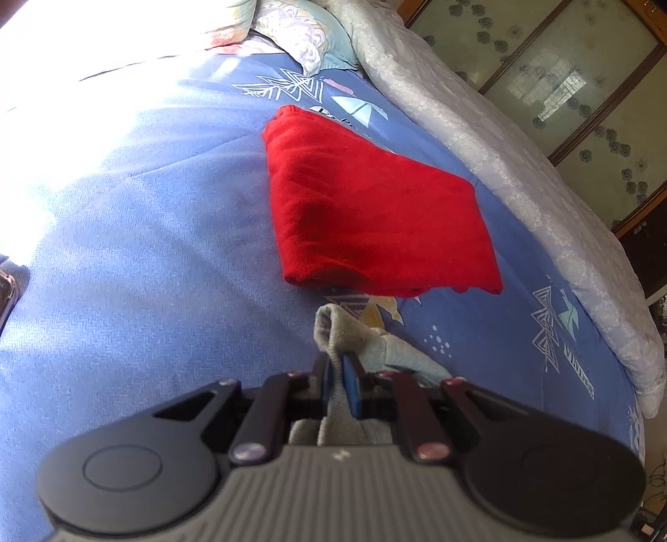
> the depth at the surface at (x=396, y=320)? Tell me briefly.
Roughly 10.9in from the viewpoint.
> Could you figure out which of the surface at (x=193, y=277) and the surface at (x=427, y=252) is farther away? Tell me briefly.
The farther one is the surface at (x=427, y=252).
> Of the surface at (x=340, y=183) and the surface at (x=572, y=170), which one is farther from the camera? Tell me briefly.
The surface at (x=572, y=170) is further away.
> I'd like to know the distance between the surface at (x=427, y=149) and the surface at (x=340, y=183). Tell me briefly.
Just about 13.4in.
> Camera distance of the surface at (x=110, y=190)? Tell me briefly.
The camera is 7.5in from the surface at (x=110, y=190).
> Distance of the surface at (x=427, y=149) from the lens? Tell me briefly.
21.1in.
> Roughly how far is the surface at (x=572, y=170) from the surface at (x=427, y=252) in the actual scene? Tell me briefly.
About 77.5in apart.
